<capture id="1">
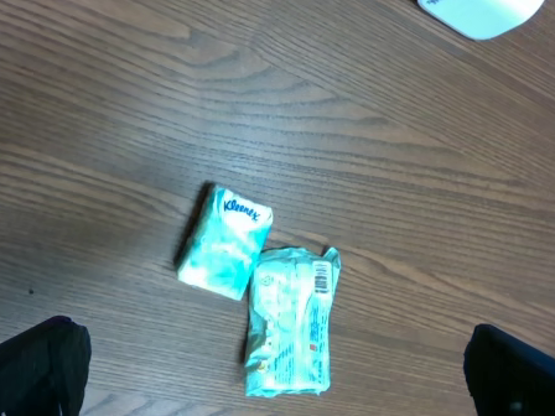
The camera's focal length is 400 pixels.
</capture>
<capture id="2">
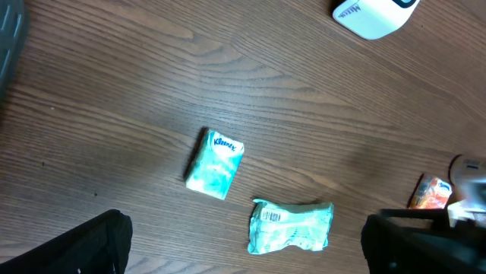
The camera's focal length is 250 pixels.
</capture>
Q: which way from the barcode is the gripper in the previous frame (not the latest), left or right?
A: Left
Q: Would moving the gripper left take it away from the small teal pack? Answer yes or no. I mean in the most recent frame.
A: No
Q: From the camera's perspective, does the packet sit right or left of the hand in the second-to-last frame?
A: Right
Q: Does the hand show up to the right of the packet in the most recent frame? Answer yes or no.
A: No
